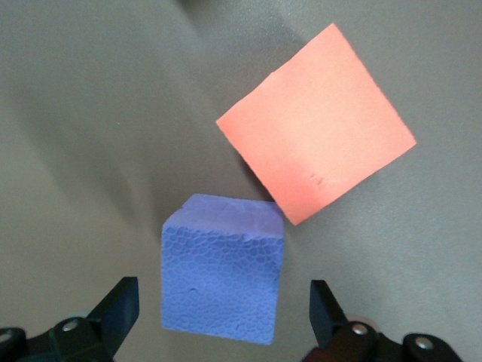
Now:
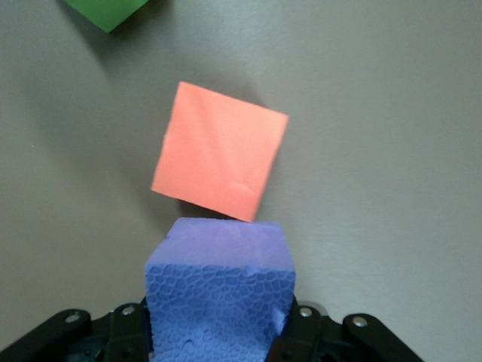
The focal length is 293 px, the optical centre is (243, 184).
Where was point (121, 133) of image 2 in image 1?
[216, 96]
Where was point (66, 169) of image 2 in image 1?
[156, 146]
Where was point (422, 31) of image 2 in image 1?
out of view
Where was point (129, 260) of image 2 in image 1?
hidden
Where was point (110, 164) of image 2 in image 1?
[205, 135]
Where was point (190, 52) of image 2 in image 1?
out of view
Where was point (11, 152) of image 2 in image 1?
[96, 135]
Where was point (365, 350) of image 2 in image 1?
on the gripper
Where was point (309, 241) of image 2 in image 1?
[457, 205]
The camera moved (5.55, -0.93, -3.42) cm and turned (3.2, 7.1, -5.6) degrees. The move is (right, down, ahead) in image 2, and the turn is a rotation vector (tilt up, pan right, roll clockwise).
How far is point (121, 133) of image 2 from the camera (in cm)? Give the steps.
Match in image 1: (216, 96)
Lens distortion: small
With the camera's turn undone = (216, 96) rotated by (-3.2, -7.1, 5.6) degrees = (188, 108)
Disparity in x = 188 − 121 = 67 px
Pixels from centre = 188 − 243 = -55 px
Depth = (focal length × move right − pixels from centre × move ahead) / disparity = (293 × 5.55 − (-55) × (-3.42)) / 67 = (1626.15 − 188.1) / 67 = 1438.05 / 67 = 21.5 cm
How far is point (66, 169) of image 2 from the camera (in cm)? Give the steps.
Match in image 1: (156, 146)
Lens distortion: small
With the camera's turn undone = (156, 146) rotated by (-3.2, -7.1, 5.6) degrees = (119, 151)
Disparity in x = 119 − 66 = 53 px
Pixels from centre = 119 − 243 = -124 px
Depth = (focal length × move right − pixels from centre × move ahead) / disparity = (293 × 5.55 − (-124) × (-3.42)) / 53 = (1626.15 − 424.08) / 53 = 1202.07 / 53 = 22.7 cm
